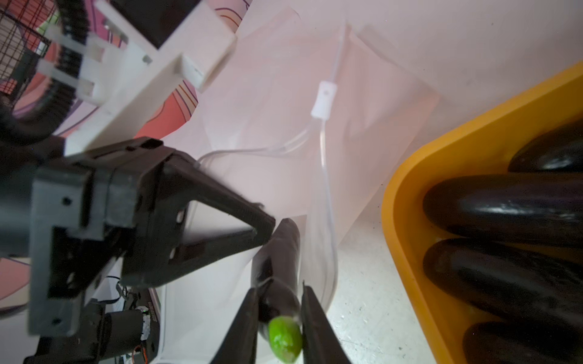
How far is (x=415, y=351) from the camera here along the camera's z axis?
16.5 cm

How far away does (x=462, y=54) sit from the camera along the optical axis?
213 mm

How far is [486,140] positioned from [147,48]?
0.681 ft

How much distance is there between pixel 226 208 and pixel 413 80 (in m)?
0.249

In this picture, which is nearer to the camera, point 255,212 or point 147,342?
point 255,212

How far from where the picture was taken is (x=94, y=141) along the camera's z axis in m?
0.090

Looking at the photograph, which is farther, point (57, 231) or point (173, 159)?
point (173, 159)

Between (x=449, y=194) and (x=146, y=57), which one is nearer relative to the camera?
(x=146, y=57)

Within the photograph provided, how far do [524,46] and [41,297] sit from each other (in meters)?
0.366

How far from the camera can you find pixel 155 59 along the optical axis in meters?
0.093

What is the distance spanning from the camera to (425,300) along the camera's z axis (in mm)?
121

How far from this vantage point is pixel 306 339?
0.227 feet

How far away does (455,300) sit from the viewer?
0.149m

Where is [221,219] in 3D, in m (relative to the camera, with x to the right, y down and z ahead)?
(-0.039, 0.023, 0.133)

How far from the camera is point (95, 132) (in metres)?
0.089

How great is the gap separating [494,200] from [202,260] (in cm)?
18.5

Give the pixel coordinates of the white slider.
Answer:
(324, 99)

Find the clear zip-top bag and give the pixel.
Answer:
(284, 126)

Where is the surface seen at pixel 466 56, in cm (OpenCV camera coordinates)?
(19.1, -12.1, 21.0)

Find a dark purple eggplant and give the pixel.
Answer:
(276, 262)
